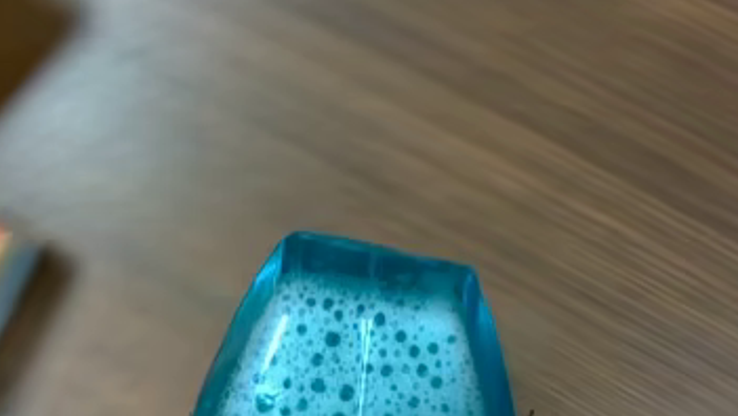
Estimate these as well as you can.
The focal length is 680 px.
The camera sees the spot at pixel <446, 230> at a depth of 221mm.
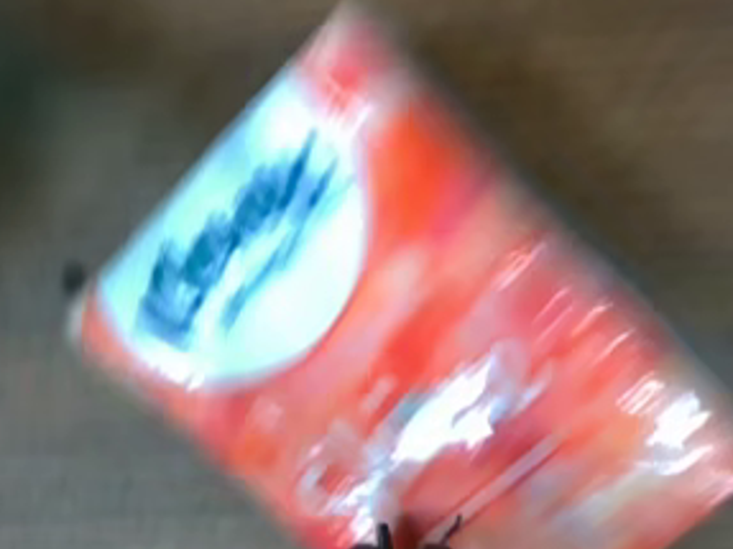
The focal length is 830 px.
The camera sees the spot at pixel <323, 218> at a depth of 94mm.
